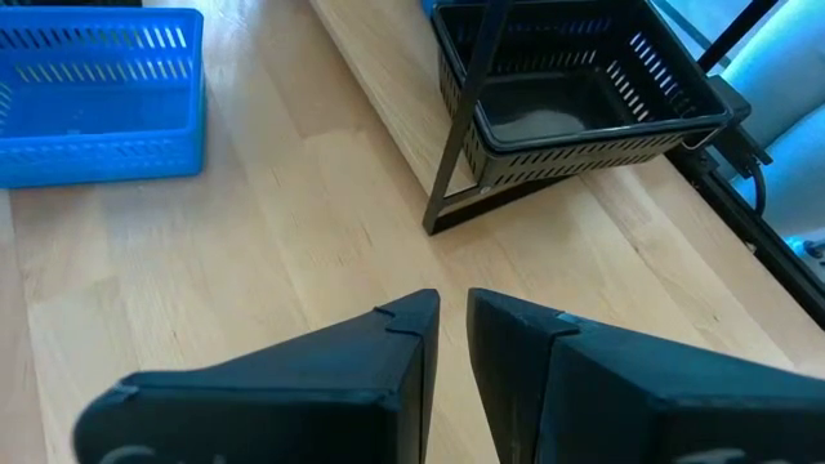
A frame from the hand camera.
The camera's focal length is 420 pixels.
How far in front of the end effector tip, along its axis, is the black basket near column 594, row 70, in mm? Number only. 250
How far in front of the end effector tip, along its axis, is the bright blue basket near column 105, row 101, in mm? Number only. 245
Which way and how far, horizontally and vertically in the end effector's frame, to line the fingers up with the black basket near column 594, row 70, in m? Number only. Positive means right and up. 0.13, 0.07
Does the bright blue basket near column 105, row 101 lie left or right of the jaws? left
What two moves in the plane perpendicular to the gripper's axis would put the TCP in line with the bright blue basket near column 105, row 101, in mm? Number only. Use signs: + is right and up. -256, 45
